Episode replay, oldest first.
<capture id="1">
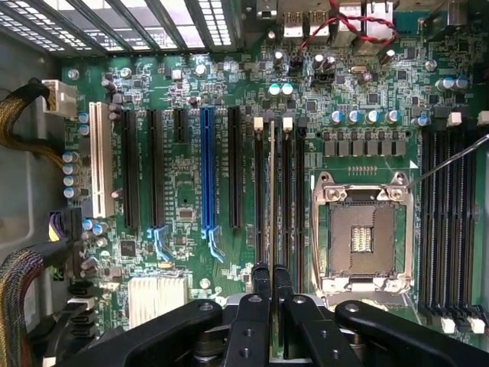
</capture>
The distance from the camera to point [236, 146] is 226 mm.
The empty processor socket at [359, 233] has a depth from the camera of 228 mm.
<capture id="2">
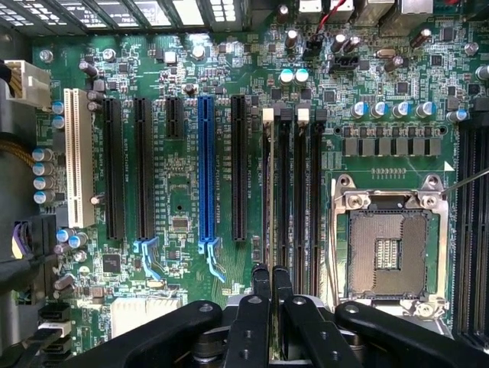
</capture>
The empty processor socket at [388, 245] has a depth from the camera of 193 mm.
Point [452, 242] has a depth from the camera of 192 mm.
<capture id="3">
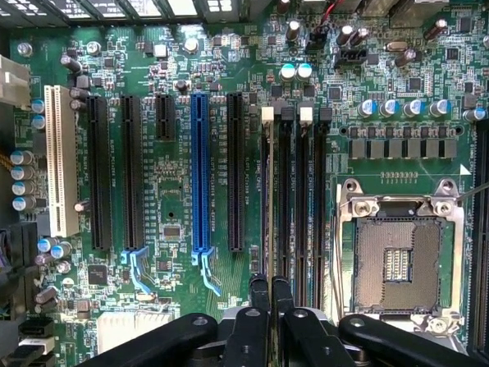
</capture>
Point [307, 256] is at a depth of 191 mm.
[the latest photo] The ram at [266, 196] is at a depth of 191 mm.
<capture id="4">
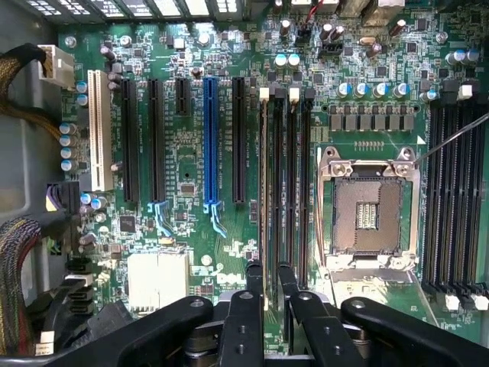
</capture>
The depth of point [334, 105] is 219 mm.
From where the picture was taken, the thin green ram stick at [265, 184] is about 224 mm away.
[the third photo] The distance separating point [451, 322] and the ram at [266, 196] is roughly 134 mm.
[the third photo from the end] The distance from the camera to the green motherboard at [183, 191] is 197 mm.
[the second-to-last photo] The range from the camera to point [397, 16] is 178 mm.
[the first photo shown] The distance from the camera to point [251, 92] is 227 mm.
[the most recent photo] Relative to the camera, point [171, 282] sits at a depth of 227 mm.
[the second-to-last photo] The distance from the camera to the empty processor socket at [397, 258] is 190 mm.
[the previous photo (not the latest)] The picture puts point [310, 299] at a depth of 192 mm.
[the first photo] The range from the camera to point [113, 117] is 221 mm.
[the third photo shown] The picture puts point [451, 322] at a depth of 190 mm.
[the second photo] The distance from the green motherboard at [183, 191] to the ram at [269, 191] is 56 mm.
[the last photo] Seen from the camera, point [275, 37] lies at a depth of 218 mm.
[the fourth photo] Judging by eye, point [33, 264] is 214 mm from the camera.
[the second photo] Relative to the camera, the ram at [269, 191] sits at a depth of 192 mm.
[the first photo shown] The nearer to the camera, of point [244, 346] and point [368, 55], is point [244, 346].
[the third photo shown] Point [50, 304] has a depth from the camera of 194 mm.
